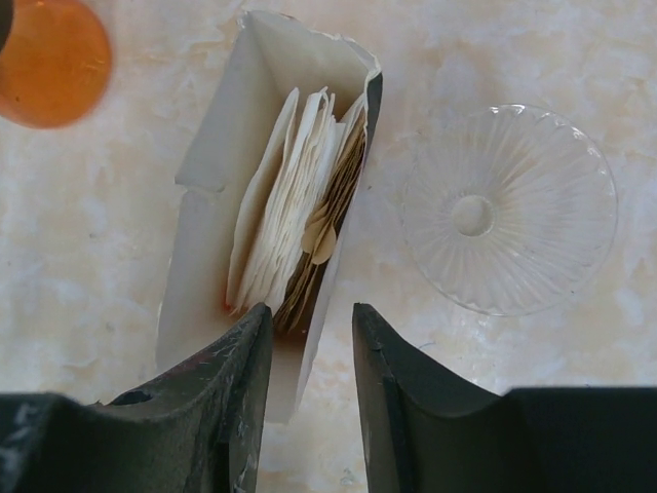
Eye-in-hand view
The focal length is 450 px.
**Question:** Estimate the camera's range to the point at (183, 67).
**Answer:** ~28.8cm.

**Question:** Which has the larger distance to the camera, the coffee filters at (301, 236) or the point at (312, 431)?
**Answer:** The point at (312, 431).

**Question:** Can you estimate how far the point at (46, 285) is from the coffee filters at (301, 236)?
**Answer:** ~22.2cm.

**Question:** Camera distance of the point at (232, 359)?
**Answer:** ~9.3cm.

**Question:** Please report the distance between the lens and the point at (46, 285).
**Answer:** ~29.9cm.

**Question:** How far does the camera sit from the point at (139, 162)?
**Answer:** ~29.2cm.

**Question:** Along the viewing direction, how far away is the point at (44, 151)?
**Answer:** ~29.6cm.

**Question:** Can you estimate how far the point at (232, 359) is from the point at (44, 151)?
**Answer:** ~27.9cm.

